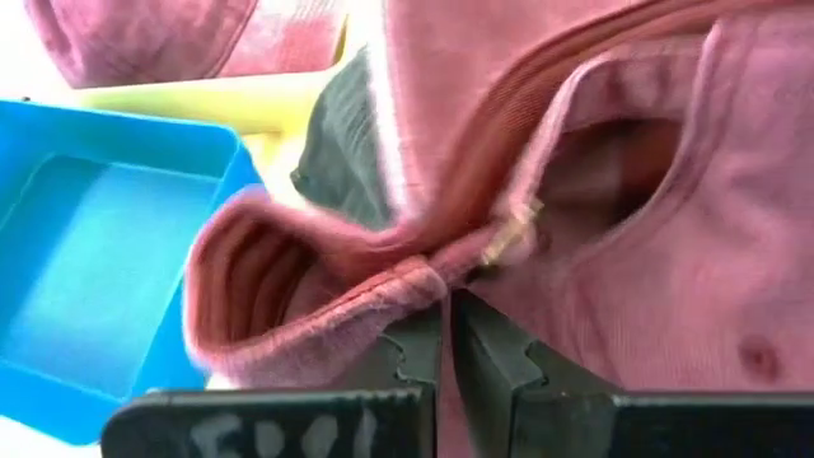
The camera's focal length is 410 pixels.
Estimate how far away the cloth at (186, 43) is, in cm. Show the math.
Actual span ≈ 19.7 cm
Edge pixels: (45, 43), (337, 43)
Span in the image = 337 − 45 = 292 px
Distance = focal length × actual span / span in the image = 410 × 19.7 / 292 = 27.7 cm
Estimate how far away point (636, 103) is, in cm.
10.6
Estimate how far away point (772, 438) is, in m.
0.037
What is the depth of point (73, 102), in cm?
29.3
